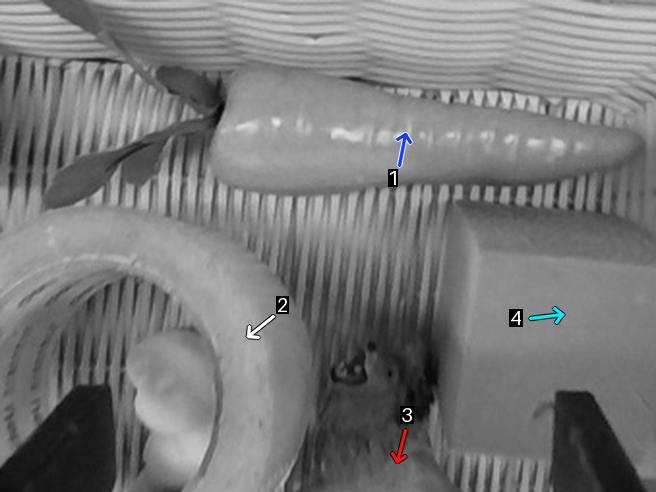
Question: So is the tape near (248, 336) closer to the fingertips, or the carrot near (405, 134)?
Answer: the tape

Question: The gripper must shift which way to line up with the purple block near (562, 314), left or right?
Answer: right

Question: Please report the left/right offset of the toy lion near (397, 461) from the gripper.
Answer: right by 14 millimeters

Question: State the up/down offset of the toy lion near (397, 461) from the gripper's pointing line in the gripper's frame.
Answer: down by 60 millimeters

